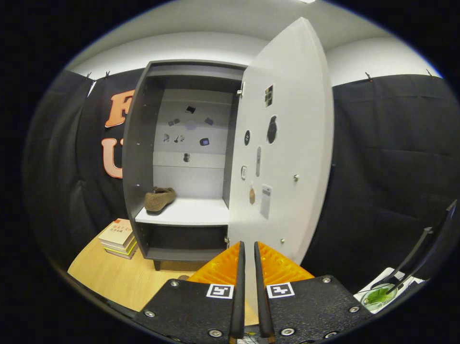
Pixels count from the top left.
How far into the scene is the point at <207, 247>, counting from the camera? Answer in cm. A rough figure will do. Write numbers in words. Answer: fifty-six centimetres
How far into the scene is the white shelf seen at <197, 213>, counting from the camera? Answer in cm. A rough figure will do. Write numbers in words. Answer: fifty-three centimetres
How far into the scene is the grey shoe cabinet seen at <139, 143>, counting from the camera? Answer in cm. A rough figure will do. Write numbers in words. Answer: forty-seven centimetres
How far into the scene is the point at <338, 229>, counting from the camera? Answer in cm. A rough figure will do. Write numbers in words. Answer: seventy-five centimetres
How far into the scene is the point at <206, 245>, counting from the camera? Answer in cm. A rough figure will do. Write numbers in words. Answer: fifty-eight centimetres
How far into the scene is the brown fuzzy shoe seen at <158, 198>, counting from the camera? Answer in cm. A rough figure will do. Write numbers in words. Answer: forty-eight centimetres
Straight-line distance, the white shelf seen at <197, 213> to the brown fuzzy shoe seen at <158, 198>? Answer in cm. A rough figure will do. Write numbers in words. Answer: fifteen centimetres
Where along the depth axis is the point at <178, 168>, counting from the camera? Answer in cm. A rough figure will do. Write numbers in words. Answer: seventy centimetres
